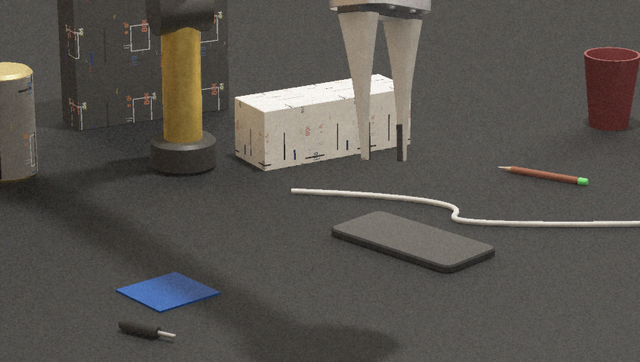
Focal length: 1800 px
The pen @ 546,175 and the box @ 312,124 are 0.9 feet apart.
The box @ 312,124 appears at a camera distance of 6.7 feet.
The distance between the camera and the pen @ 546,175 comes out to 6.5 feet.
